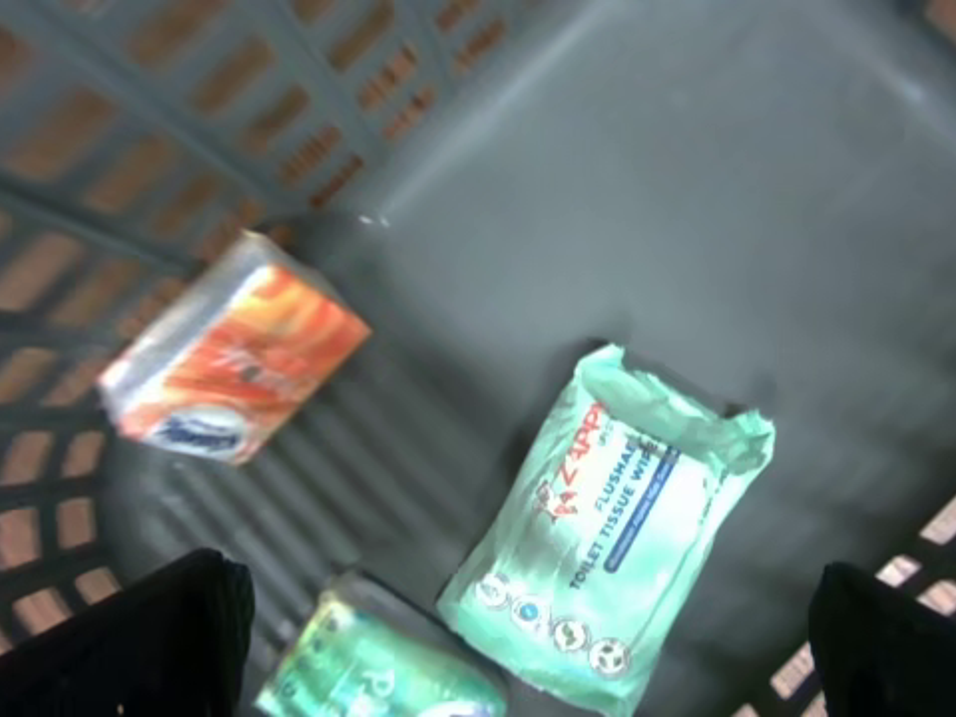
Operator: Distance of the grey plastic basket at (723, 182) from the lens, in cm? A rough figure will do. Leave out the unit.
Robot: 25
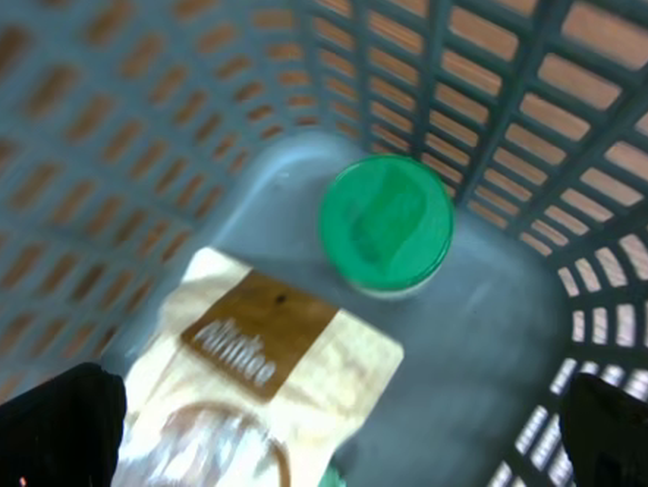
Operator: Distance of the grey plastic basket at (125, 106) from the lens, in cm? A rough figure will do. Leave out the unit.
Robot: 21
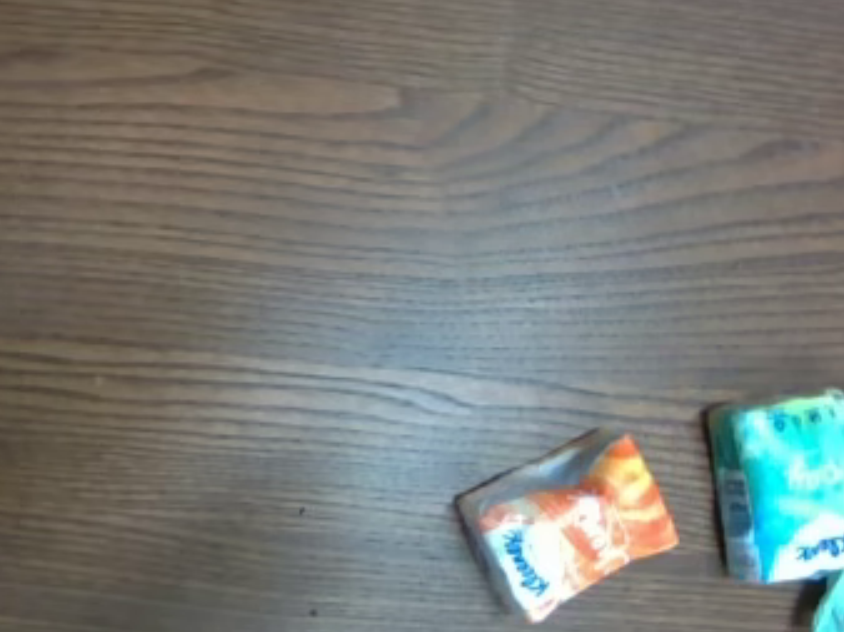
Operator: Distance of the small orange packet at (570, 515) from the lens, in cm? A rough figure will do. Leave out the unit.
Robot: 32
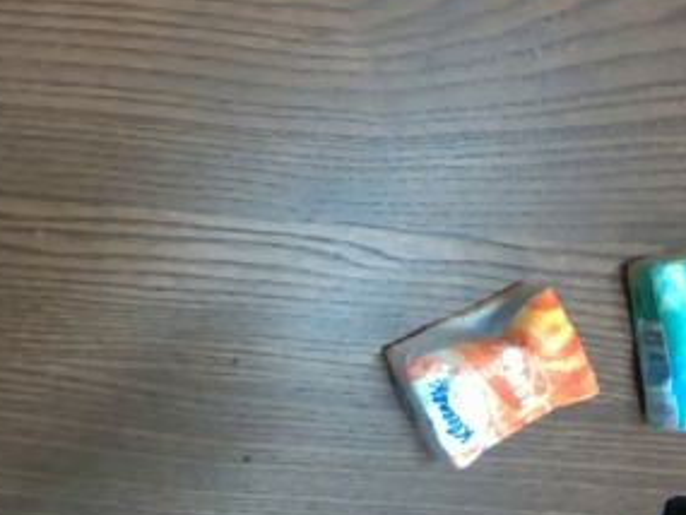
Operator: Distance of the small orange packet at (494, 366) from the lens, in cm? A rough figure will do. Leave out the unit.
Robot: 32
